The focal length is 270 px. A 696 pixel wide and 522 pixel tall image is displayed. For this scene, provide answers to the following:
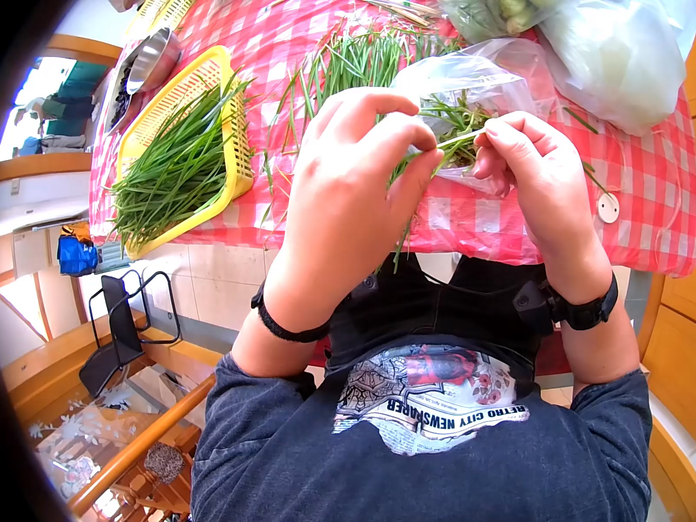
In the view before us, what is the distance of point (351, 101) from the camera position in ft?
0.447

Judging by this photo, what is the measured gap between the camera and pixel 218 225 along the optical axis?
37.8 centimetres

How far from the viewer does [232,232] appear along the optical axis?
37.6cm

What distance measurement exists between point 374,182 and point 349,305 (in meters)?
0.377

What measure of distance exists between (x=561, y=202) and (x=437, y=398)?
0.236m

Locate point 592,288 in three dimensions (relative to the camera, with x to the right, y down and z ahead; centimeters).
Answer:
(19.7, 2.4, 15.0)

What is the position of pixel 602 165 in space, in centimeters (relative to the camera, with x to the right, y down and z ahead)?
(31.5, -12.6, 20.5)

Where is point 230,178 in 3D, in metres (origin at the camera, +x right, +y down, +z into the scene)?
(-0.133, -0.088, 0.266)

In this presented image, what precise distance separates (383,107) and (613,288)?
0.812 ft

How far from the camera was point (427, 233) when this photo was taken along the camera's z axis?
0.294 meters

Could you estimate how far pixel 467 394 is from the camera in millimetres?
263

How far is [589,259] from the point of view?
0.463 feet

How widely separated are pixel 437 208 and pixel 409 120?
166 mm

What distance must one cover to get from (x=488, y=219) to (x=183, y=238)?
50.0 centimetres

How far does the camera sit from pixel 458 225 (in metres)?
0.285

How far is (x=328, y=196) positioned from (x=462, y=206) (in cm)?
19.8

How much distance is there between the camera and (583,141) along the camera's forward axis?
0.212 m

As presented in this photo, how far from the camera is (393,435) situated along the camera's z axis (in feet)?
0.690
